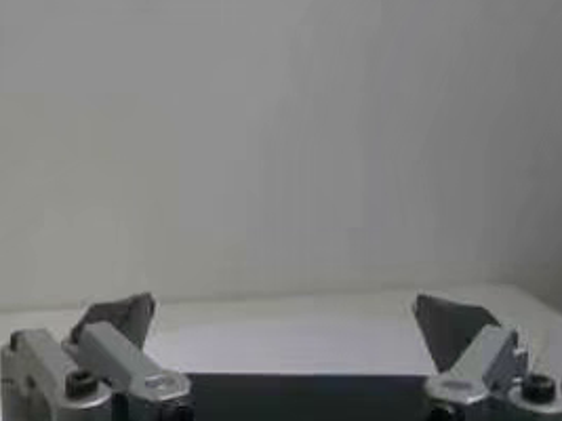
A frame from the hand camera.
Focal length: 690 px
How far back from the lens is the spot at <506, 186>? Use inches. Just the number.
27.7

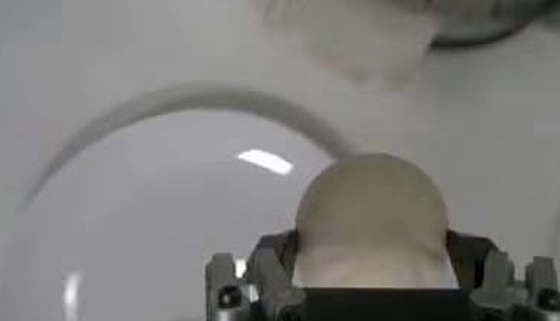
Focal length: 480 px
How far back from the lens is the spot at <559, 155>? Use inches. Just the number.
19.9

